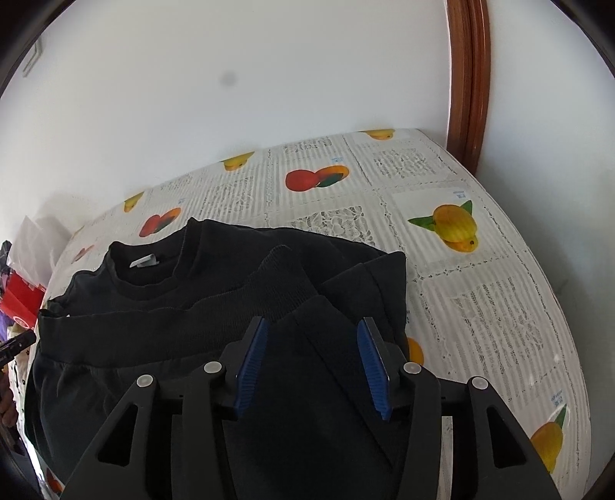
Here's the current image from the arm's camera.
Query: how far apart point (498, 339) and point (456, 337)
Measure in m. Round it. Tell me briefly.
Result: Roughly 0.04 meters in a straight line.
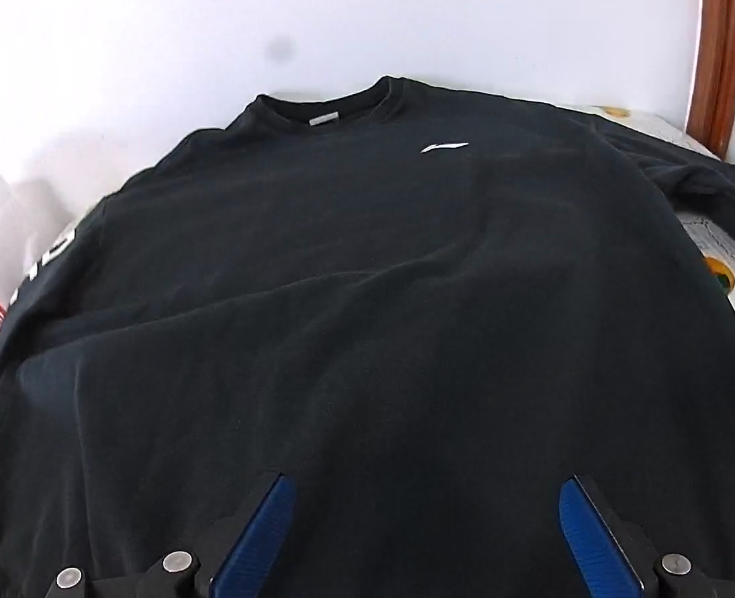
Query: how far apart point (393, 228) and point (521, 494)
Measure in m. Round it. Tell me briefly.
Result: Roughly 0.18 meters in a straight line.
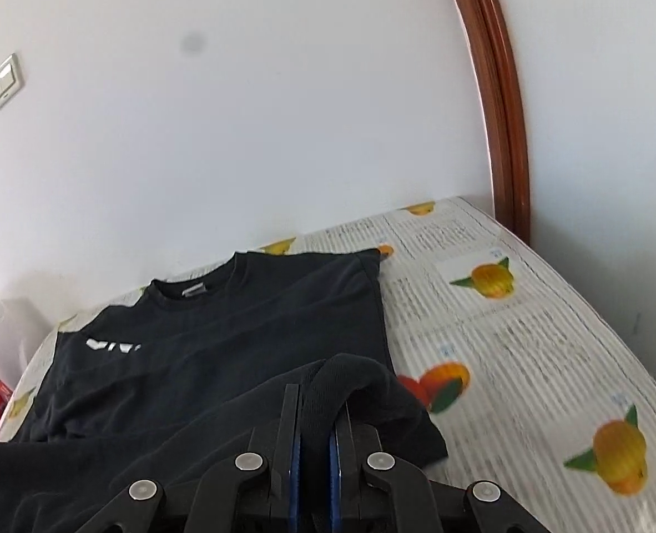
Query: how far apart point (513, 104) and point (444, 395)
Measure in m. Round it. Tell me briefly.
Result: Roughly 0.47 meters in a straight line.
